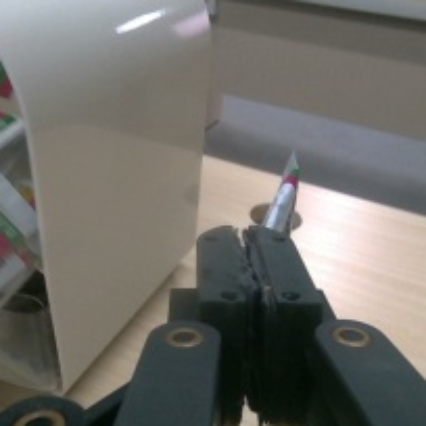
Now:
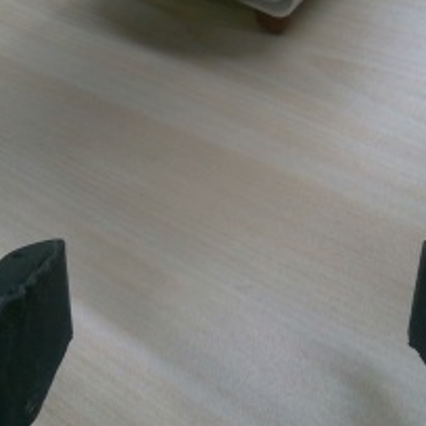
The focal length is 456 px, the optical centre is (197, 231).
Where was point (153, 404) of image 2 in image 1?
out of view
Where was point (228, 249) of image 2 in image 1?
out of view
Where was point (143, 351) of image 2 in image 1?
out of view
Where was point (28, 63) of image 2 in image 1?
out of view
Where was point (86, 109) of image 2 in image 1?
out of view
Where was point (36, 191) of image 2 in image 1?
out of view
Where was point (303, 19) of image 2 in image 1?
[88, 378]
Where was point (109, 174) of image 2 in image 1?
out of view
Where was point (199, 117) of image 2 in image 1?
out of view
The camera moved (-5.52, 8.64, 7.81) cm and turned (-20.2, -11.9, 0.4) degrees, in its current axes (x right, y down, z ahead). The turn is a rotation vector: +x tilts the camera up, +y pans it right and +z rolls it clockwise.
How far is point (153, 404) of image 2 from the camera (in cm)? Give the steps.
In image 1: out of view, so can't triangulate
Depth by eye ≈ 11.9 cm
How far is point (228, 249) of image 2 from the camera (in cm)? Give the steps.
In image 1: out of view, so can't triangulate
Depth by eye ≈ 14.4 cm
